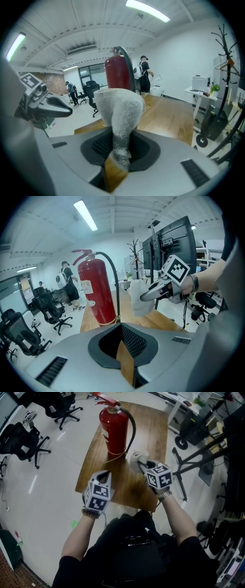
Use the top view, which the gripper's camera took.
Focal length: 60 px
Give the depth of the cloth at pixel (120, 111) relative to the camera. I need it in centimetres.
8 centimeters, roughly.
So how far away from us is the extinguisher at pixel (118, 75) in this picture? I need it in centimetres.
The camera is 20 centimeters from the extinguisher at pixel (118, 75).
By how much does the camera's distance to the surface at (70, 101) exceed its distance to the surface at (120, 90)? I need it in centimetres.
It's 335 centimeters deeper.
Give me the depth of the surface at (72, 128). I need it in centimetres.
128 centimeters, roughly.
